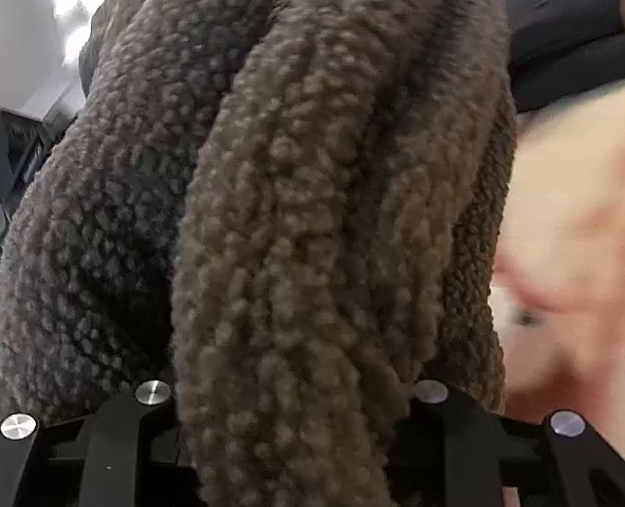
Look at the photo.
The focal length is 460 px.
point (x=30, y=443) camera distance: 72 mm
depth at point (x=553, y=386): 229 mm
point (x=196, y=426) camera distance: 75 mm
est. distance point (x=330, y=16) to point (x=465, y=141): 39 mm
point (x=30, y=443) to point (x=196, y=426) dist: 35 mm
